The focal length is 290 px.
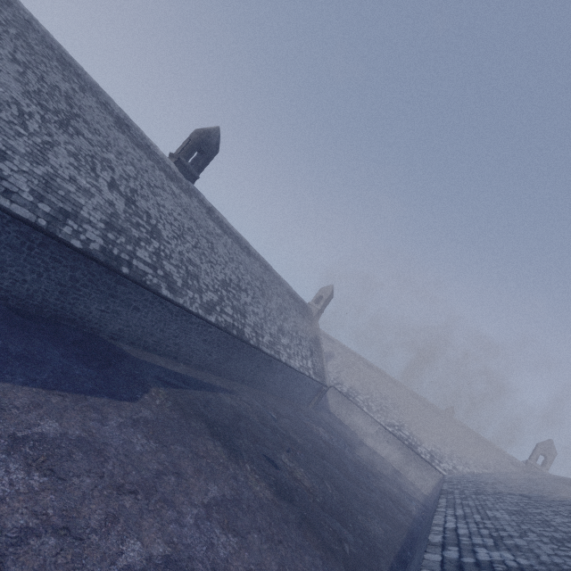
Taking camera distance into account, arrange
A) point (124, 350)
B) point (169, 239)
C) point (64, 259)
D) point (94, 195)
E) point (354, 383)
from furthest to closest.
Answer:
point (354, 383), point (169, 239), point (124, 350), point (94, 195), point (64, 259)

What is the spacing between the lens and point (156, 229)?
48.0ft

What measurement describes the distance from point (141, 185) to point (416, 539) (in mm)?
24593

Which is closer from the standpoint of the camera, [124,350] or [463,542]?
[463,542]

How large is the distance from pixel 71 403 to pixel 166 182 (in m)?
13.1

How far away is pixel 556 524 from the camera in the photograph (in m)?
8.50

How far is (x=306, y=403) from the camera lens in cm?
3017

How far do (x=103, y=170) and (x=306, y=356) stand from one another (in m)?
22.5

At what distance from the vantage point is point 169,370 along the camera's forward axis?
14.2 meters

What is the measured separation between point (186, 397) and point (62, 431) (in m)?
6.28

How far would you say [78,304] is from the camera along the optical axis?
11375 millimetres

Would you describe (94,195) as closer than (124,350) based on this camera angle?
Yes

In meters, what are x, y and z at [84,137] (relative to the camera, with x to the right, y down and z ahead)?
(-8.68, -6.37, 12.31)

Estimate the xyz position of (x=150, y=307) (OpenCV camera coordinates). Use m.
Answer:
(-6.41, 1.04, 13.55)

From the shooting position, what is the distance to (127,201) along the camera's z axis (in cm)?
1339

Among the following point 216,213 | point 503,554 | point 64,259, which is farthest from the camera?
point 216,213

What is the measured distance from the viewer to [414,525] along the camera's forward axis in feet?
59.5

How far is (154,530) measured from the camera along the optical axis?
19.7ft

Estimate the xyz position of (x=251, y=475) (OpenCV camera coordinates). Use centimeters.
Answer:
(-126, 700, 1048)

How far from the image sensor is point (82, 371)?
930 centimetres

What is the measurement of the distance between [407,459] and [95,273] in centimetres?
3644

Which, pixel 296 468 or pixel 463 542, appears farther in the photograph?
pixel 296 468

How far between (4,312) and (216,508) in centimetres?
909
